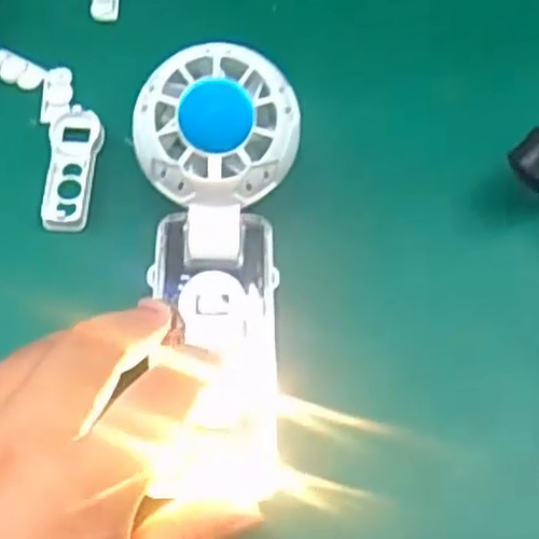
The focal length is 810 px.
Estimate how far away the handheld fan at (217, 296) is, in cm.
30.4
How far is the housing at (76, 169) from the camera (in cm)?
35.7
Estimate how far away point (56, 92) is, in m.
0.371
